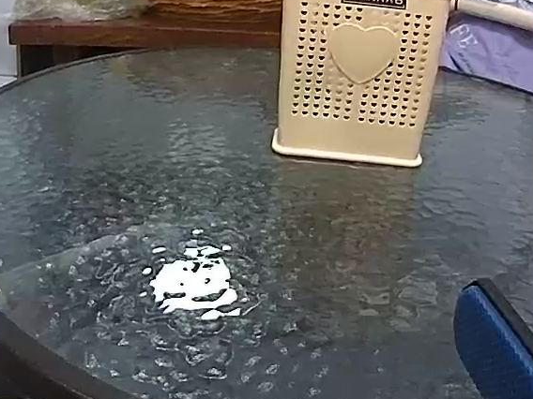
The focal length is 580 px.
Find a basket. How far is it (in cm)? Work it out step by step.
Pixel: (359, 43)
Endpoints: (281, 60), (436, 75)
Apparent size = √((436 − 281)² + (75 − 60)²) = 156 px
Actual size ≈ 13.0 cm
Distance = focal length × actual size / apparent size = 580 × 13.0 / 156 = 48.3 cm
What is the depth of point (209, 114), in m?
0.591
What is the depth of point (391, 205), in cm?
42.0
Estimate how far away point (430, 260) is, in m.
0.350
